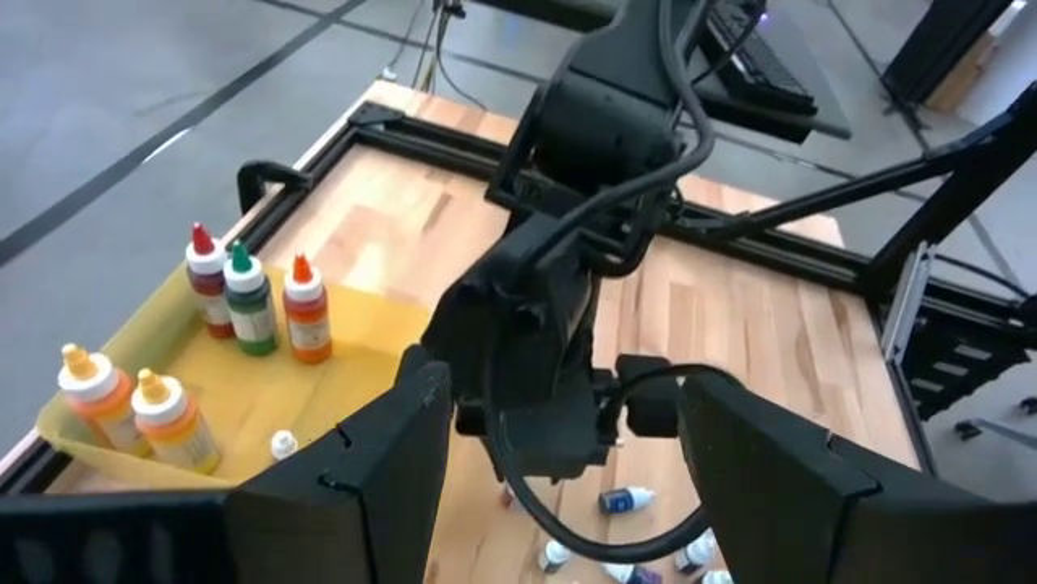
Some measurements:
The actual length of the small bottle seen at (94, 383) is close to 0.084 m.
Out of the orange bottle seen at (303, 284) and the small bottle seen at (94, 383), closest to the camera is the small bottle.
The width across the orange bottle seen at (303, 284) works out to 0.031 m.
